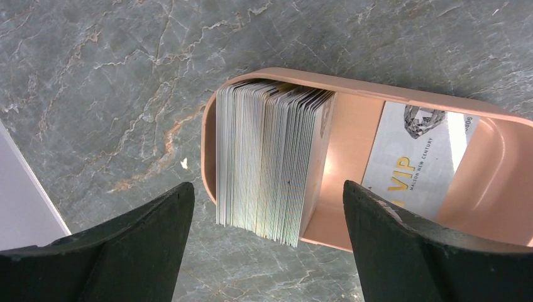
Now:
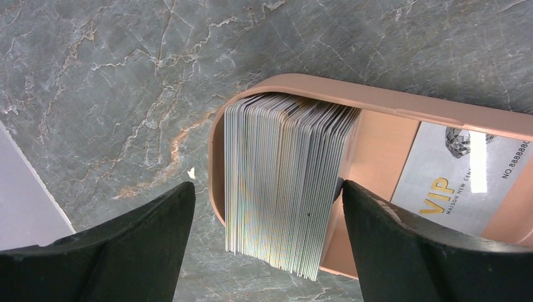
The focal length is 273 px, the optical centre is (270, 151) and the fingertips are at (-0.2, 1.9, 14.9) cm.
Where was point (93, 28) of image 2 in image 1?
[97, 31]
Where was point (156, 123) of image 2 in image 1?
[153, 117]
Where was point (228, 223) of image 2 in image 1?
[218, 199]
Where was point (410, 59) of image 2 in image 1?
[372, 55]
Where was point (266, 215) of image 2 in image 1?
[252, 186]
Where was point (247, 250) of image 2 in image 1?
[235, 221]
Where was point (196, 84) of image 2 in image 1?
[190, 80]
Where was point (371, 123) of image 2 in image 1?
[342, 108]
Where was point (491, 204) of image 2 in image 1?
[446, 179]
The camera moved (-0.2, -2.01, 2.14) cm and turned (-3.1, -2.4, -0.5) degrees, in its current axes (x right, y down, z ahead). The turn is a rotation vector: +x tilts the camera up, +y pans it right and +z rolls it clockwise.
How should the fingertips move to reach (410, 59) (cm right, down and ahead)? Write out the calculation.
In image 1: (372, 55)
Lens distortion: small
Corrected for the turn = (372, 55) rotated by (3.1, 2.4, 0.5) degrees = (389, 37)
Shift in y = 37 - 59 = -22 px
Pixels from centre = 37 - 151 = -114 px
Depth = (focal length * move down - pixels from centre * move ahead) / shift = (273 * (-2.01) - (-114) * 2.14) / (-22) = (-548.73 - (-243.96)) / (-22) = -304.77 / (-22) = 13.9 cm
Right of the camera = (x - centre x) * depth / focal length = (410 - 270) * 13.9 / 273 = 7.1 cm
Down from the camera = (y - centre y) * depth / focal length = (59 - 151) * 13.9 / 273 = -4.7 cm
From the fingertips = (right, down, depth) - fingertips = (7.1, -4.7, 13.9) - (-0.2, 1.9, 14.9) = (7.3, -6.6, -1.0) cm
Between the fingers? no
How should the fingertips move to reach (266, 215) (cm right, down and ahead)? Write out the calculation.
In image 1: (252, 186)
Lens distortion: small
Corrected for the turn = (252, 186) rotated by (3.1, 2.4, 0.5) degrees = (263, 171)
Shift in y = 171 - 215 = -44 px
Pixels from centre = 171 - 151 = 20 px
Depth = (focal length * move down - pixels from centre * move ahead) / shift = (273 * (-2.01) - 20 * 2.14) / (-44) = (-548.73 - 42.8) / (-44) = -591.53 / (-44) = 13.4 cm
Right of the camera = (x - centre x) * depth / focal length = (266 - 270) * 13.4 / 273 = -0.2 cm
Down from the camera = (y - centre y) * depth / focal length = (215 - 151) * 13.4 / 273 = 3.1 cm
From the fingertips = (right, down, depth) - fingertips = (-0.2, 3.1, 13.4) - (-0.2, 1.9, 14.9) = (0.0, 1.2, -1.5) cm
Between the fingers? yes
